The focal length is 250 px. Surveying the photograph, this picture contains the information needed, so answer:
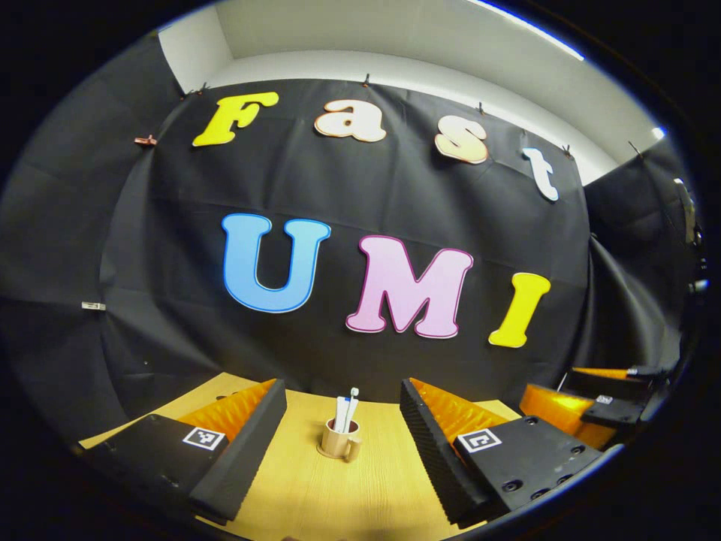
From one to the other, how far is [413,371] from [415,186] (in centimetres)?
67.3

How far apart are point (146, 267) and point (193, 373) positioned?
1.413ft

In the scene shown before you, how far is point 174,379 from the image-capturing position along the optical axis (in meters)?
0.544

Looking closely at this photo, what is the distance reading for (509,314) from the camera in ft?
2.297

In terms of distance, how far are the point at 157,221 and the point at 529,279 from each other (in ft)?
4.238

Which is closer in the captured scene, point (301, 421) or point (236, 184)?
point (301, 421)

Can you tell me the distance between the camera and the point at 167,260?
0.586m

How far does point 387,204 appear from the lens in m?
0.708

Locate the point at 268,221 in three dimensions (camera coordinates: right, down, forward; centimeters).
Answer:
(-26.5, -16.3, 64.7)

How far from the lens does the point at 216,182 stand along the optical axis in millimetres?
633

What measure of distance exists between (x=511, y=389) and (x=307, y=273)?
0.957 m

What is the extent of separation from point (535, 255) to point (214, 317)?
1.110 metres

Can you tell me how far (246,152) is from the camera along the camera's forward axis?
66.0cm

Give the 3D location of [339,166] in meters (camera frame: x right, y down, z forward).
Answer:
(-0.065, -0.381, 0.707)

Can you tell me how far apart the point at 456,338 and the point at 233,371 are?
2.480 ft

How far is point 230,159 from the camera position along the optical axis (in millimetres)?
648

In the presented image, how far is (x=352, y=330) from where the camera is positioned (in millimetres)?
680

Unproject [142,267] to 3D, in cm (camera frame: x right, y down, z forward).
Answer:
(-69.9, -1.7, 53.6)

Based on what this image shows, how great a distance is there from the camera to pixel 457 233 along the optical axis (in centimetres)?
70.2

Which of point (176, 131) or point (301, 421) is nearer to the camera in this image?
point (301, 421)
